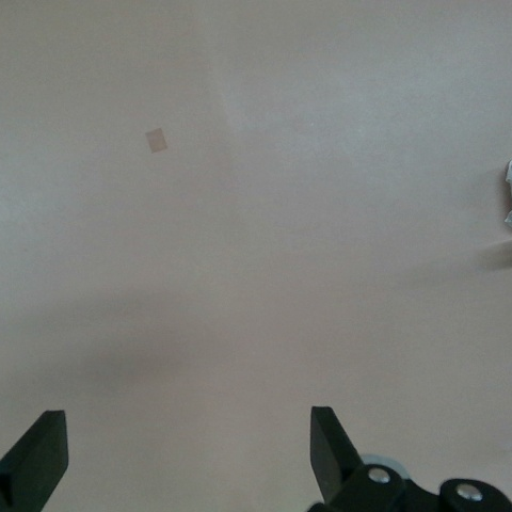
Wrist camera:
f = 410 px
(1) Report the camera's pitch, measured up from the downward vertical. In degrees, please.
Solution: 9 degrees
